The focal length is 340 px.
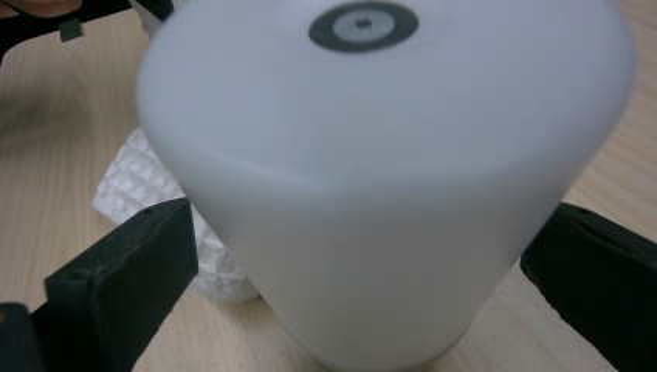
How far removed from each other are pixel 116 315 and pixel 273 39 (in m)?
0.056

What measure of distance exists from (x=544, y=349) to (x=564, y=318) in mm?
72

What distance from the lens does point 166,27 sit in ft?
0.218

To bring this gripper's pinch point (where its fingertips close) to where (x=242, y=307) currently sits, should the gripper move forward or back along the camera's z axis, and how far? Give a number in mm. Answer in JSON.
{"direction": "forward", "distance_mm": 41}

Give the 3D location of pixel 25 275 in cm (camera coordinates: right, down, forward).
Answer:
(-15.9, 4.7, 17.6)

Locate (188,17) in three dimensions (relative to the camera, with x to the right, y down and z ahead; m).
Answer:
(-0.028, -0.034, 0.067)

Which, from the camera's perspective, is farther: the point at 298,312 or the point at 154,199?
the point at 154,199

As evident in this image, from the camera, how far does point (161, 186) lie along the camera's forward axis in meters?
0.139

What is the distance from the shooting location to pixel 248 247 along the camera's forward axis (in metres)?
0.057

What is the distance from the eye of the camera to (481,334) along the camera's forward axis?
0.444ft

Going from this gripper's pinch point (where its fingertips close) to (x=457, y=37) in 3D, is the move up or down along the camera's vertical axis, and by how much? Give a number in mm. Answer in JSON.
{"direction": "up", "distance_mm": 30}

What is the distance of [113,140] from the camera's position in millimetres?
236

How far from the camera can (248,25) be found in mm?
63

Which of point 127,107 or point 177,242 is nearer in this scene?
point 177,242

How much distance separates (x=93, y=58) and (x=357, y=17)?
0.350 meters

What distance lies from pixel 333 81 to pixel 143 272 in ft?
0.169

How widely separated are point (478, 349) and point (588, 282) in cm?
7.9

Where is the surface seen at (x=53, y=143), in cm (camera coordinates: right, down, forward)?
(-19.9, -3.1, 24.2)

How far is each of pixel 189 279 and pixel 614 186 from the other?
0.657ft

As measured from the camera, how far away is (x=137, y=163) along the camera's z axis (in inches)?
5.61

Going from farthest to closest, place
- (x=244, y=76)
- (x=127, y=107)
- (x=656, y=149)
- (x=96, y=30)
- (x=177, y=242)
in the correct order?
(x=96, y=30)
(x=127, y=107)
(x=656, y=149)
(x=177, y=242)
(x=244, y=76)

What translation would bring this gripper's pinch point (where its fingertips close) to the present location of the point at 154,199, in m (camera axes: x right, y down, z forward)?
(-0.081, -0.001, 0.027)

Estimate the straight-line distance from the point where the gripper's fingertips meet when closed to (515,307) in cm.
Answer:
8.7

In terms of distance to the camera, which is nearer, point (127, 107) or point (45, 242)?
point (45, 242)

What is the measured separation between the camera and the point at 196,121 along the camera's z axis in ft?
0.158

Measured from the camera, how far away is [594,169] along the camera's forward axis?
177 mm

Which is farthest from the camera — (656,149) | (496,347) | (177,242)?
(656,149)
